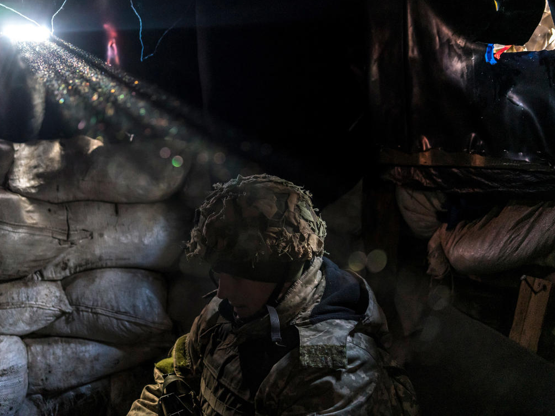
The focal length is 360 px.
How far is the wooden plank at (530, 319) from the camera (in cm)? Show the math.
Opposite edges: (539, 278), (522, 346)
Actual span ≈ 35.1 cm
Span in the image = √((539 − 522)² + (346 − 278)²) = 70 px
Depth = focal length × actual span ÷ span in the image = 360 × 35.1 ÷ 70 = 180.5 cm
